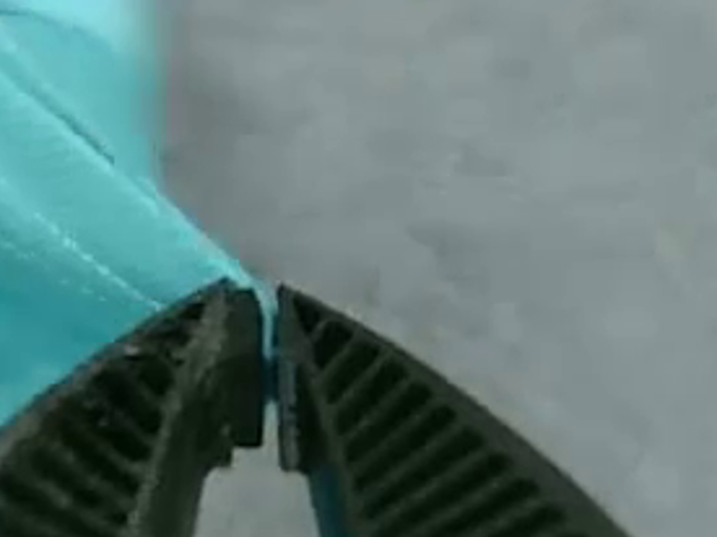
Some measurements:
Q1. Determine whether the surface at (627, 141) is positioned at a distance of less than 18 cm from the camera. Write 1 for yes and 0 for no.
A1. 0

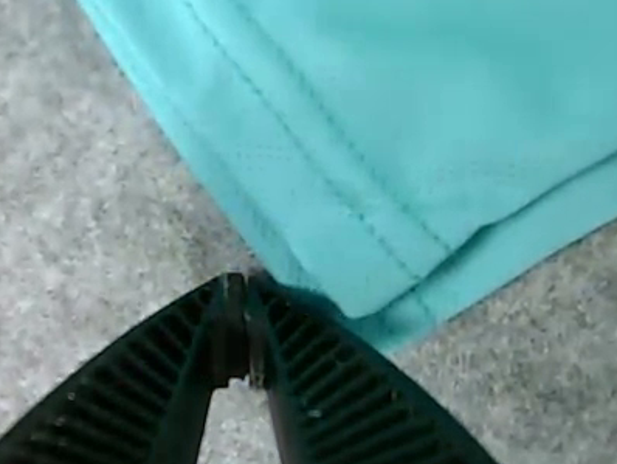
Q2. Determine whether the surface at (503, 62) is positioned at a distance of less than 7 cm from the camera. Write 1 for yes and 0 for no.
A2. 0

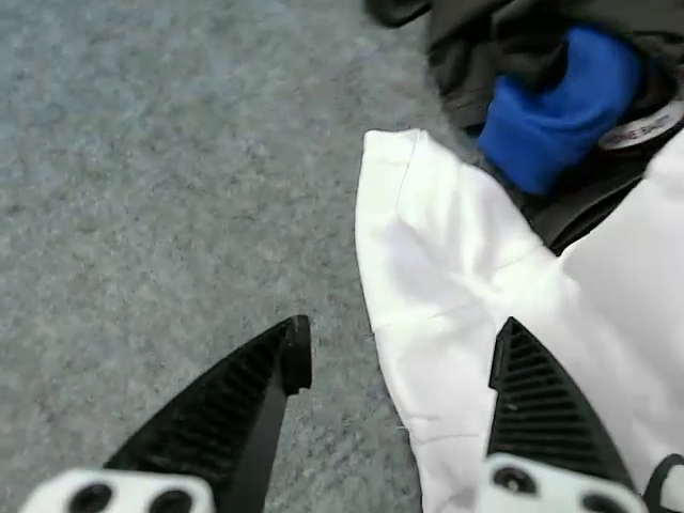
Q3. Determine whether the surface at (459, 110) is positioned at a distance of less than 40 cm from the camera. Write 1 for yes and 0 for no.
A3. 1

